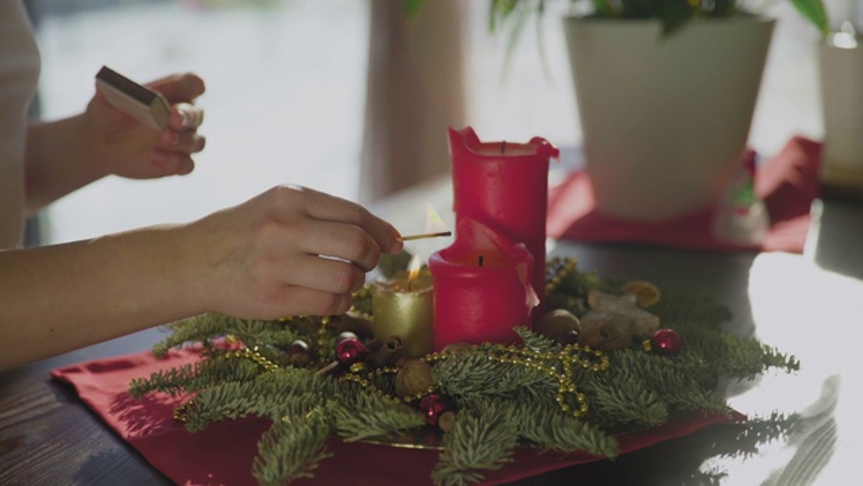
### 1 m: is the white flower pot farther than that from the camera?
yep

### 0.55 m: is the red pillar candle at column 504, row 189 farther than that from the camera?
yep

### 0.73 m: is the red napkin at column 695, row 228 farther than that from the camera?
yep

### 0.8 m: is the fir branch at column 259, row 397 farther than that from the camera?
yep

